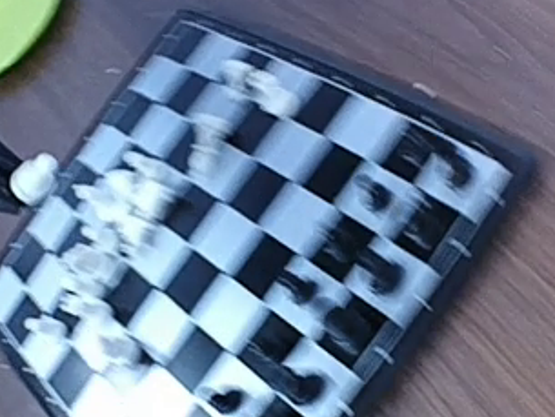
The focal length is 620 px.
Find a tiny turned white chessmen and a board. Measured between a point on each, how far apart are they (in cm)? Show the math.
Tiny turned white chessmen: at (33, 179), depth ≈ 26.2 cm
Board: at (284, 206), depth ≈ 33.8 cm
Offset in the image plane ≈ 11.7 cm
Depth offset = 33.8 - 26.2 = 7.6 cm
Total distance = √(offset in the image plane² + depth offset²) = √(11.7² + 7.6²) = 14.0 cm
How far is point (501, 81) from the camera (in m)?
0.318
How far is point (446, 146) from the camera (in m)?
0.304
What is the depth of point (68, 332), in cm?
38.2
